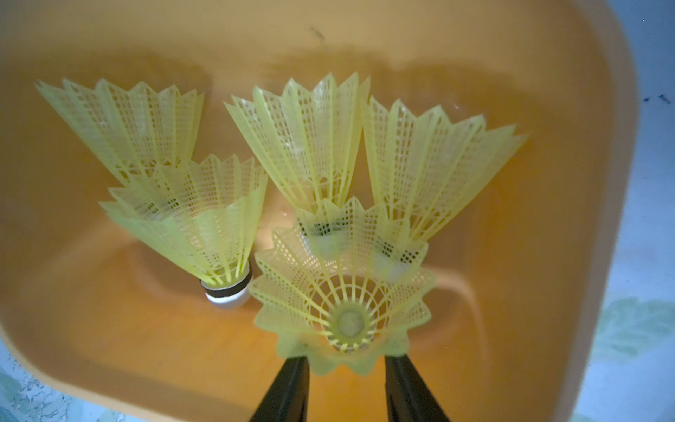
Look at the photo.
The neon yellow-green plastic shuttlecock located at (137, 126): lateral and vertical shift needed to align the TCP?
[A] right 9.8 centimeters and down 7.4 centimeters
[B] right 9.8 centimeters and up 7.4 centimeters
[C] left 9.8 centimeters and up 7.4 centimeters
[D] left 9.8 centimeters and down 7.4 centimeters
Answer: C
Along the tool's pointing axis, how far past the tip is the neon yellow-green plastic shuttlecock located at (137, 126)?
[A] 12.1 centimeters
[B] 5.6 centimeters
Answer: B
